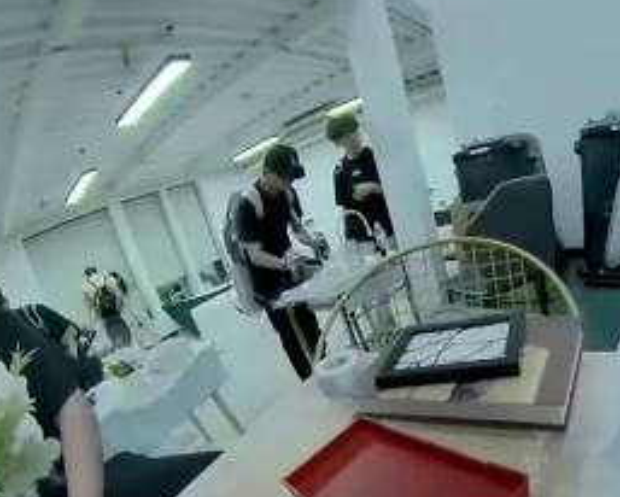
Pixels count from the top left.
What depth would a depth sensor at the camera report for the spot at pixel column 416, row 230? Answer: 2.41 m.
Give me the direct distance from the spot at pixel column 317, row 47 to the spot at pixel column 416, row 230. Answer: 2.28 m.
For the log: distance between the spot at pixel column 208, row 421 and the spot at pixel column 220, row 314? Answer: 1.52 m.
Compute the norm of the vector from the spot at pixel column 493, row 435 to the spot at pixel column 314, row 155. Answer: 4.96 m.
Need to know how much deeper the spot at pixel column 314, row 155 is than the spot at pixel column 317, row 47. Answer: 1.39 m.
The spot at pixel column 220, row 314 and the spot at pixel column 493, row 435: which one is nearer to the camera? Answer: The spot at pixel column 493, row 435.
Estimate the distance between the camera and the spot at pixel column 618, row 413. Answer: 0.20 m.
